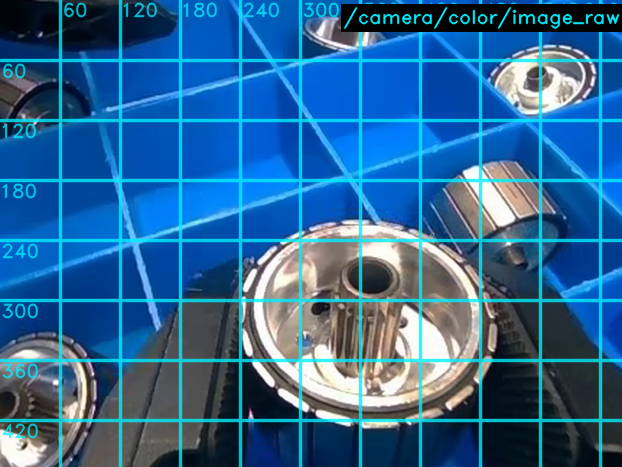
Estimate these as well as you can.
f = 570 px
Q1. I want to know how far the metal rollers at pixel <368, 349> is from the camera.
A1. 7.9cm

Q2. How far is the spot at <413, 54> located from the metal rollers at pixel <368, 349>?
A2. 13.2cm

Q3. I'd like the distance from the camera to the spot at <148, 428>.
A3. 6.2cm

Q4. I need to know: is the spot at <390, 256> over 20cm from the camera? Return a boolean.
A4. false

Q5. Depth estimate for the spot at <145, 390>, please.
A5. 6.6cm

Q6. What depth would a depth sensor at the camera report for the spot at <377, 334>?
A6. 7.8cm

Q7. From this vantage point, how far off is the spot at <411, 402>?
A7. 7.1cm

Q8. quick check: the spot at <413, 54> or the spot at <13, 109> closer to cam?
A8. the spot at <13, 109>

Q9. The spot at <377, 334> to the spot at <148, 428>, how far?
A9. 3.2cm

